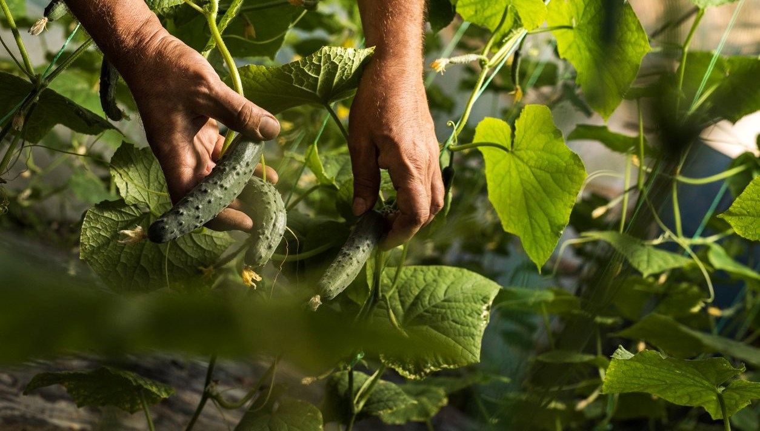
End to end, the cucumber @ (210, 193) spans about eleven centimetres.
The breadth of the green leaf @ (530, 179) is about ten centimetres.
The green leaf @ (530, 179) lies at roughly one hundred nine centimetres from the camera.
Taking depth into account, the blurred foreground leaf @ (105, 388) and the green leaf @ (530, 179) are forty-eight centimetres apart.
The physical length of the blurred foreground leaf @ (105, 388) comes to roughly fourteen centimetres.
